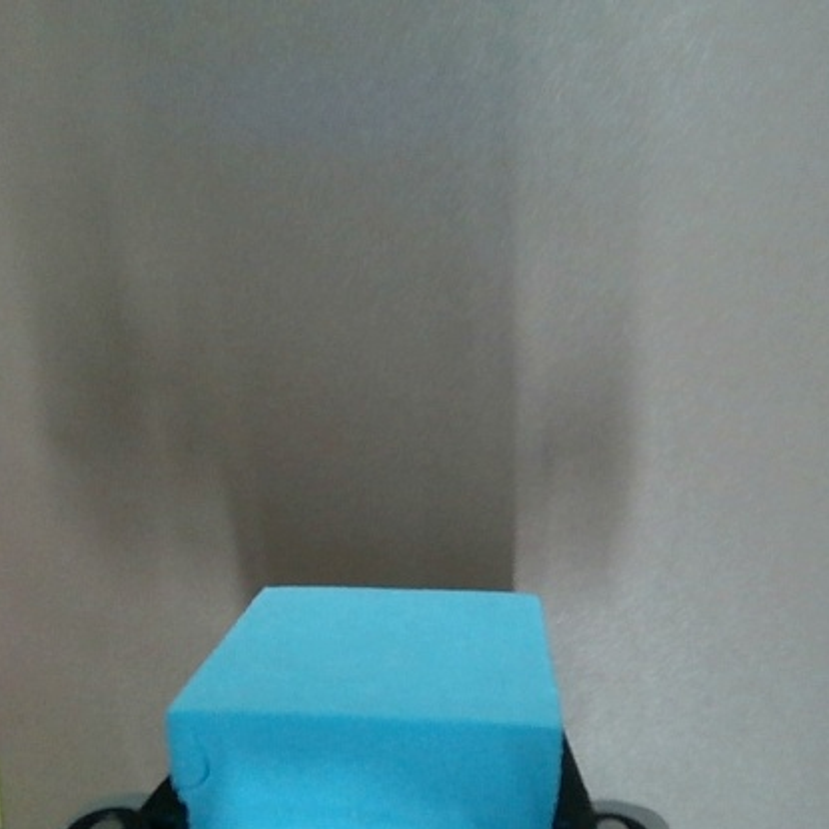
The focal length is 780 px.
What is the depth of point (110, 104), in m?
0.18
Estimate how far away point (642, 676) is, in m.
0.20
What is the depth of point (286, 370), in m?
0.19
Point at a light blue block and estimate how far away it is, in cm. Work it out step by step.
Pixel: (364, 740)
Edge pixels: (172, 773), (558, 773)
Size in the image = 558 − 172 = 386 px
True size ≈ 5.8 cm
Depth = focal length × true size ÷ size in the image = 780 × 5.8 ÷ 386 = 11.7 cm
